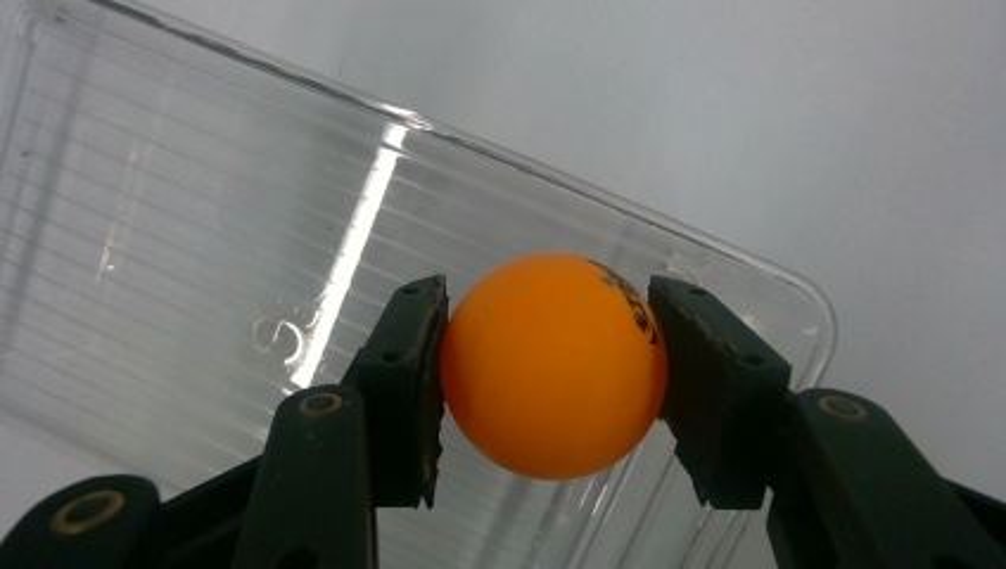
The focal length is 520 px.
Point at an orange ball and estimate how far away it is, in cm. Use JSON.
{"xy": [554, 354], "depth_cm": 6.9}
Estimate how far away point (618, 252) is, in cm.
17.1
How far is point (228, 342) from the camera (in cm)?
18.9
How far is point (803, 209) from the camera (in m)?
0.16
